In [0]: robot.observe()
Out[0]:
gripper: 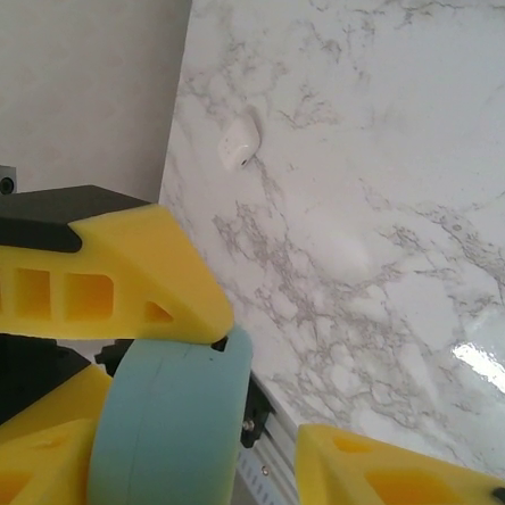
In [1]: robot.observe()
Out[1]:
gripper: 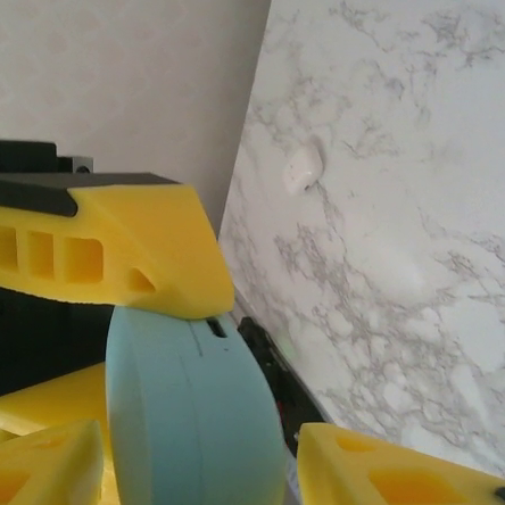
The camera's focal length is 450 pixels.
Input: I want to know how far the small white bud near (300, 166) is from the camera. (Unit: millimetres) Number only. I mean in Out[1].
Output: 488
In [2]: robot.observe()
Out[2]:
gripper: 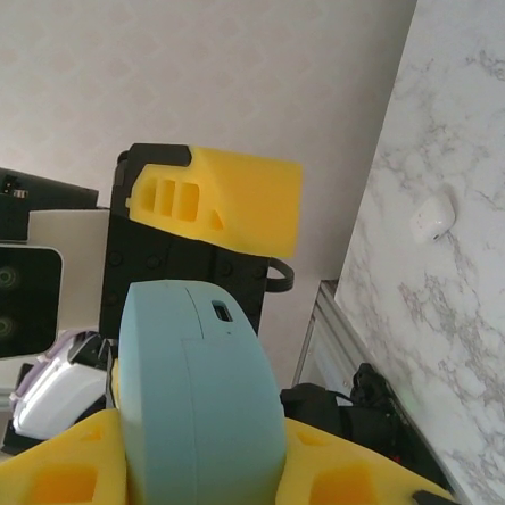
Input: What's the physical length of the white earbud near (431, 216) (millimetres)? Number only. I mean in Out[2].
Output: 53
